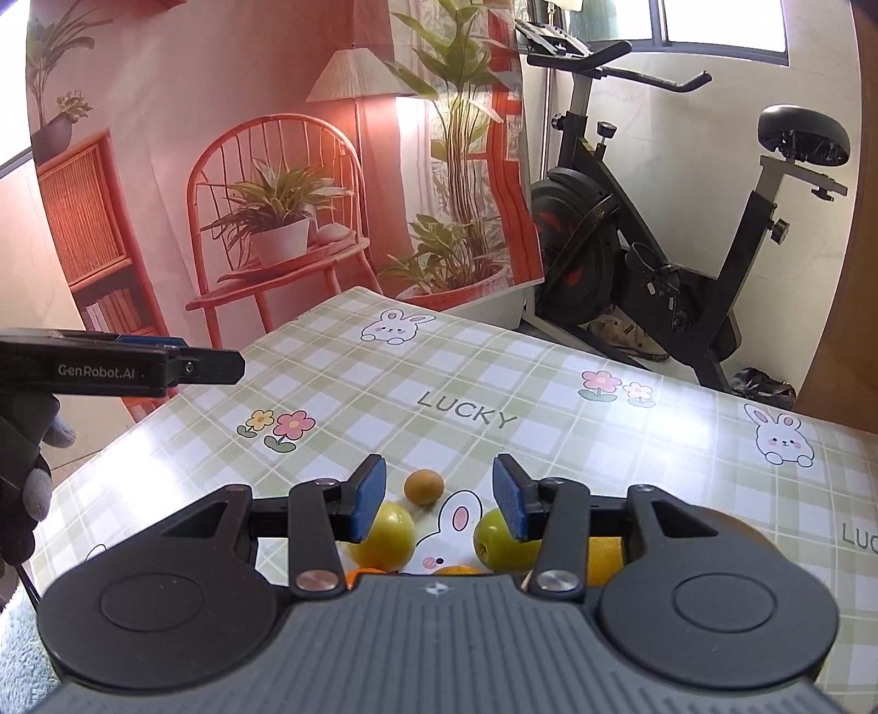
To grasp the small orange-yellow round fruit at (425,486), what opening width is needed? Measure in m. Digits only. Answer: 0.026
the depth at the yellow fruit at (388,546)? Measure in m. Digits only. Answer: 0.218
